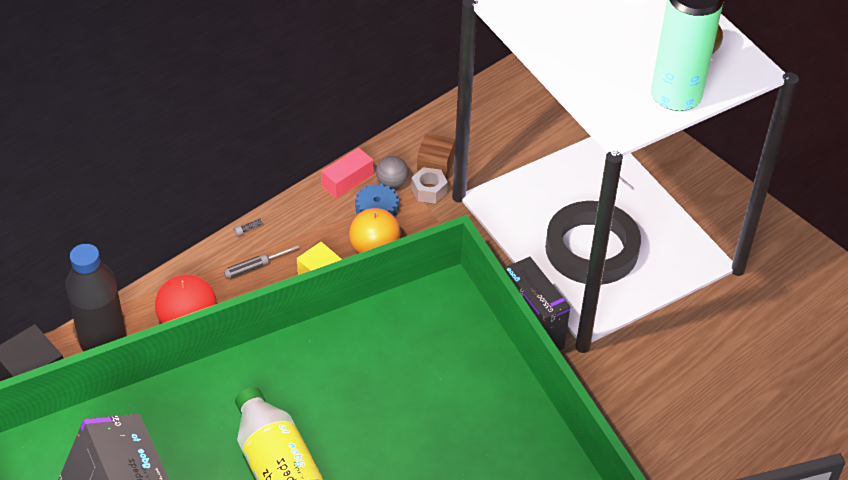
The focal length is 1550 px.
Prompt: What's the camera's distance to the ball near 392,171? [m] Answer in a sentence.
Response: The distance between the lens and the ball near 392,171 is 1.88 metres.

Prompt: Let me know the depth of the nut near 429,178. [m] Answer in a sentence.
Response: The depth at the nut near 429,178 is 1.91 metres.

Prompt: Under 3 metres from the camera, pixel 221,426? Yes or no?
Response: Yes

Prompt: Between pixel 628,110 and the screwdriver near 251,264, which is nearer the lens? Answer in a sentence.
Response: From the camera's viewpoint, the closer of the screwdriver near 251,264 and pixel 628,110 is pixel 628,110.

